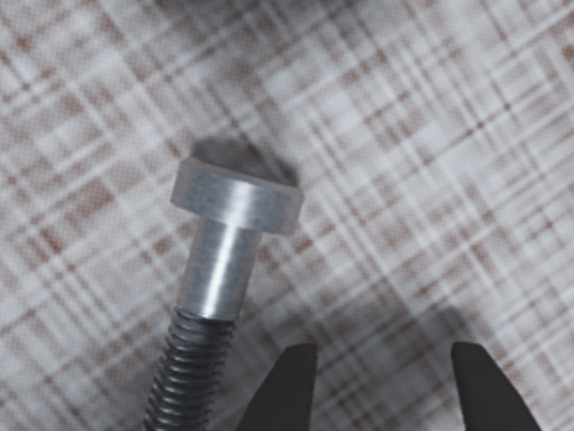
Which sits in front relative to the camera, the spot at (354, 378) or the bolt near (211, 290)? In the depth comparison of the spot at (354, 378) and the bolt near (211, 290), the closer one is the bolt near (211, 290).
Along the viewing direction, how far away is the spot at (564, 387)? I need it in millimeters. Looking through the camera, the spot at (564, 387) is about 159 millimeters away.
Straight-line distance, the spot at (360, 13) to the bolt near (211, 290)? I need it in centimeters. The distance from the spot at (360, 13) to the bolt near (211, 290) is 8 centimeters.
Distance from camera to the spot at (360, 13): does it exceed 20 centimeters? no
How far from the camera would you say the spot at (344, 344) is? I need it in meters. Looking through the camera, the spot at (344, 344) is about 0.16 meters away.
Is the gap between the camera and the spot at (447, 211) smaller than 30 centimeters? yes
